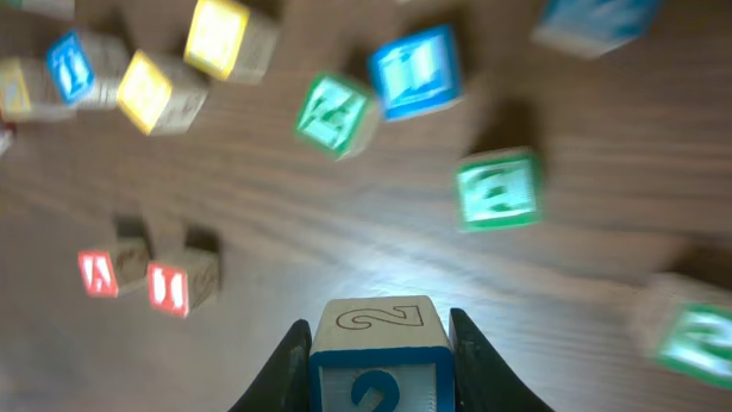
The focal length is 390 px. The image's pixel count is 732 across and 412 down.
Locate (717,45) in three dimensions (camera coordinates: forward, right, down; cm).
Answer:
(15.2, 14.1, -6.4)

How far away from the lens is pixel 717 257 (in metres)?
0.168

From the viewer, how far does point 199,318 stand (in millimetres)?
278

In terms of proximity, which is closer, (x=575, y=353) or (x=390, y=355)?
(x=390, y=355)

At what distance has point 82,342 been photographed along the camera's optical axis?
0.329 metres

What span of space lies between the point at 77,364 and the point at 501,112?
15.74 inches

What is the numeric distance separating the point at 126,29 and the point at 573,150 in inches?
10.64

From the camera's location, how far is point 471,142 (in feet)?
0.626

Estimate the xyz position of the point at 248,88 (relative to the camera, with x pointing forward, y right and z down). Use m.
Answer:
(0.224, -0.068, -0.068)

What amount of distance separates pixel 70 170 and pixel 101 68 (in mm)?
104

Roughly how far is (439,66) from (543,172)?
0.238ft

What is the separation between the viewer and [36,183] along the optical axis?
0.996ft

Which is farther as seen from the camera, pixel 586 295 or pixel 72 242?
pixel 72 242

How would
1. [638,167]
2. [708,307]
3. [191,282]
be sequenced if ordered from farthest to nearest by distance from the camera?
[191,282] → [638,167] → [708,307]

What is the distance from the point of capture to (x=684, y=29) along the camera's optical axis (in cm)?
15.5

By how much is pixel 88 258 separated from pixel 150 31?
154 mm

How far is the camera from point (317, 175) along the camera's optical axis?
0.222 m

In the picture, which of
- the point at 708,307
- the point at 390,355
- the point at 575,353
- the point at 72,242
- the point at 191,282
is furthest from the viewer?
the point at 72,242

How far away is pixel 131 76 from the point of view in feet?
0.695

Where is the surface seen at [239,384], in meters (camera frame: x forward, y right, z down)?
(0.279, -0.091, 0.129)

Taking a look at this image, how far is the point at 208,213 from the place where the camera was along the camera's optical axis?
25.4 centimetres

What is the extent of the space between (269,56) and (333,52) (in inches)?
1.50

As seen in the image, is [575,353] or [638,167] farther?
[575,353]
